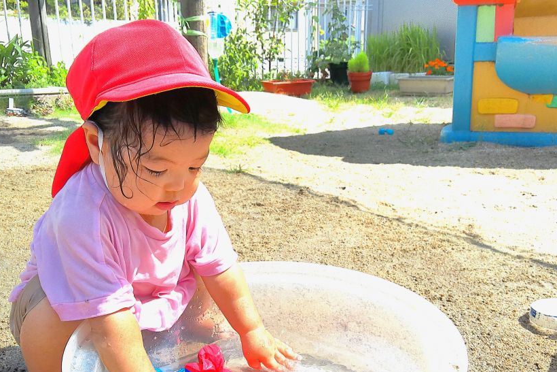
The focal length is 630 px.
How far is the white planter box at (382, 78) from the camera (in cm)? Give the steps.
Edge pixels: (371, 78), (391, 78)
True size ~ 27.1 cm
Apparent size = 391 - 371 = 20 px
Depth = focal length * true size / apparent size = 630 * 27.1 / 20 = 853.6 cm
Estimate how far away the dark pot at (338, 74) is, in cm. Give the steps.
Edge pixels: (339, 62), (339, 85)
True size ~ 30.5 cm
Apparent size = 85 - 62 = 23 px
Depth = focal length * true size / apparent size = 630 * 30.5 / 23 = 835.4 cm
